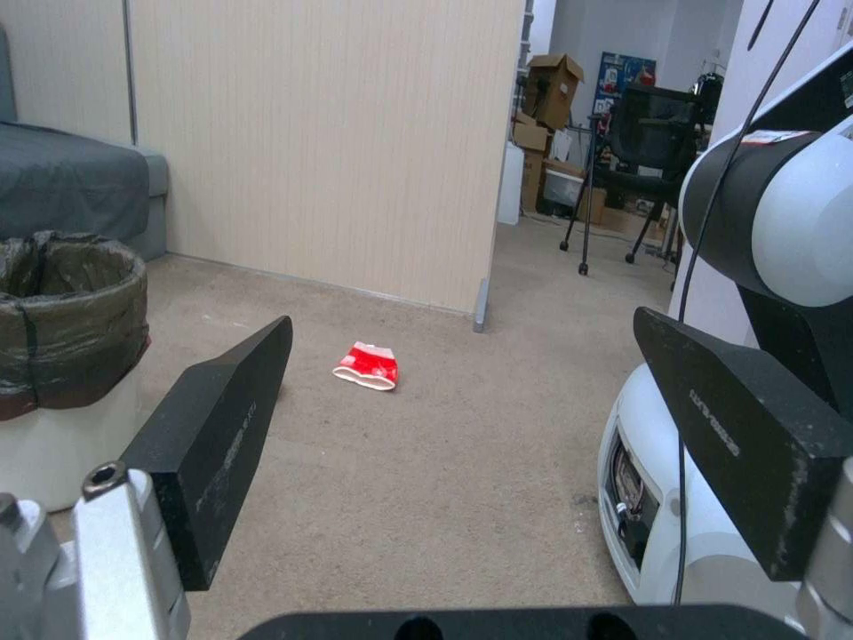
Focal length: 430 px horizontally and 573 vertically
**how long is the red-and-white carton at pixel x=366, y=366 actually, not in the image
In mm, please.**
151

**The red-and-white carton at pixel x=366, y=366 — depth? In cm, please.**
110.9

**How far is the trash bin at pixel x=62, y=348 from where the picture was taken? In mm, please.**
575

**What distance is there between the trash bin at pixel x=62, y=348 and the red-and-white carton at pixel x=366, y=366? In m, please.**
0.632

